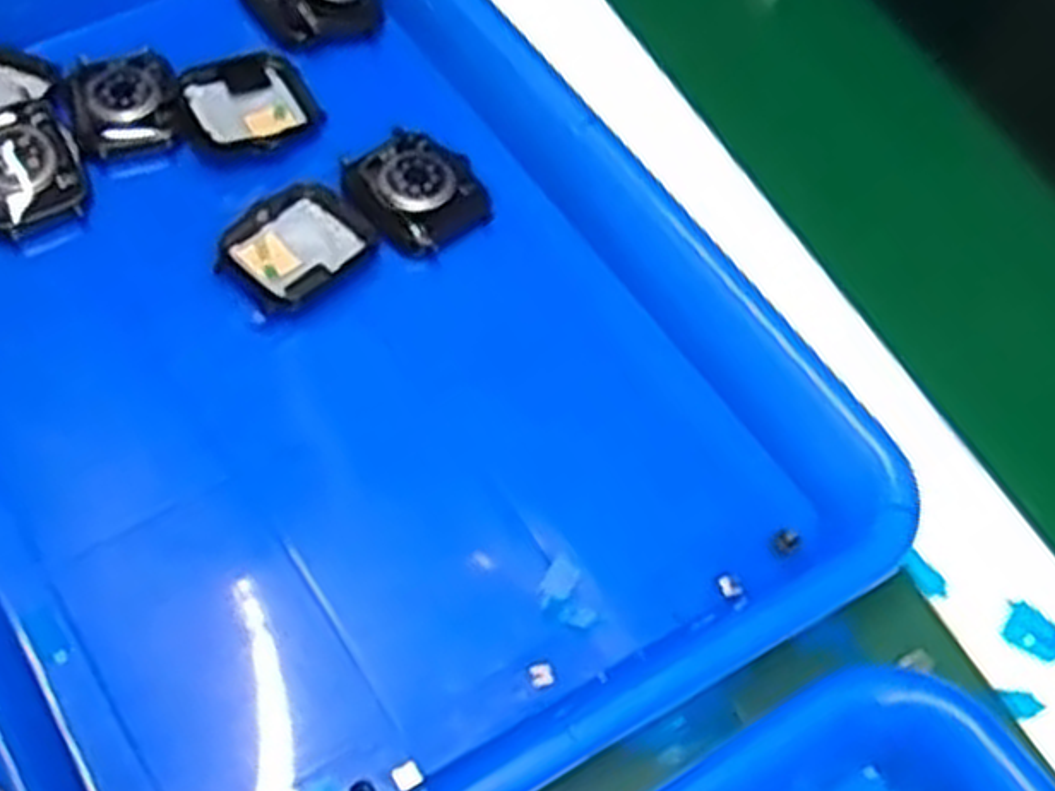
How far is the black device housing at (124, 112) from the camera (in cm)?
46.1
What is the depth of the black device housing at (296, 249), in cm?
42.7
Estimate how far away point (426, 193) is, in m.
0.436
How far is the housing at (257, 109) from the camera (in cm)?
46.0
